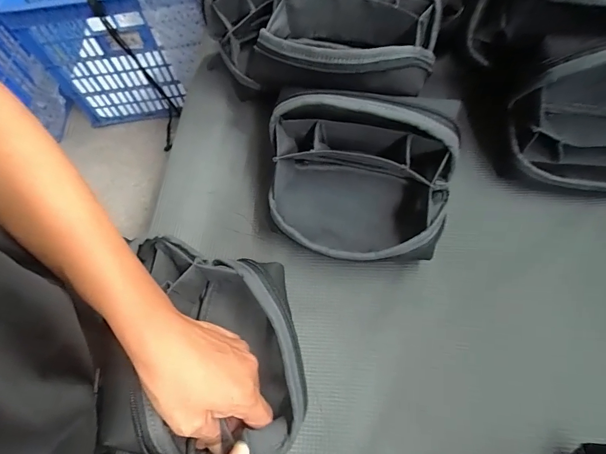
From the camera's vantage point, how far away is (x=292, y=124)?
349 millimetres

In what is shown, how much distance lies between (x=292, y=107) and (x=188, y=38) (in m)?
1.146

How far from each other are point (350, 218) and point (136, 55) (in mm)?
1400

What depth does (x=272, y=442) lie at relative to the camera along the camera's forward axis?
0.858 ft

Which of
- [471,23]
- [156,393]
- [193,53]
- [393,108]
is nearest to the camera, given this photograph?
[156,393]

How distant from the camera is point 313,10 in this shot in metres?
0.374

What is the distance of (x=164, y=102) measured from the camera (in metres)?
1.614

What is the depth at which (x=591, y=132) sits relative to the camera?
343mm

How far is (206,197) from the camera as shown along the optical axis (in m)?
0.419

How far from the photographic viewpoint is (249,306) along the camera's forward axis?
0.345 meters

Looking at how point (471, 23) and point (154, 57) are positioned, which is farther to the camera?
point (154, 57)

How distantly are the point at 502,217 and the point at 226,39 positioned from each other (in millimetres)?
365

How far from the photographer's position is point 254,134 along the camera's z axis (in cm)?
45.3

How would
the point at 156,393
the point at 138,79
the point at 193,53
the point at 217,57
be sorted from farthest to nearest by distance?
1. the point at 138,79
2. the point at 193,53
3. the point at 217,57
4. the point at 156,393

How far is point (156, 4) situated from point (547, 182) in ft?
4.249

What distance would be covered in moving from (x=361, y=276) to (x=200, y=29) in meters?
1.181

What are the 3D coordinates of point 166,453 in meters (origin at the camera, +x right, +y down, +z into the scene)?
(-0.092, 0.152, 0.252)

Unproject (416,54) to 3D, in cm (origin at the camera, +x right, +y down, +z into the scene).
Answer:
(9.5, -14.5, 31.7)

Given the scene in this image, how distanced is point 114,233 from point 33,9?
146.5 centimetres

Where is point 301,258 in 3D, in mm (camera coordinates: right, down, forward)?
(-2, 32, 382)

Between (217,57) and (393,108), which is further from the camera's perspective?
(217,57)

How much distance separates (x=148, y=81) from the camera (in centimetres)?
152.8

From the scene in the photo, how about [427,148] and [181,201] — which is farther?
[181,201]
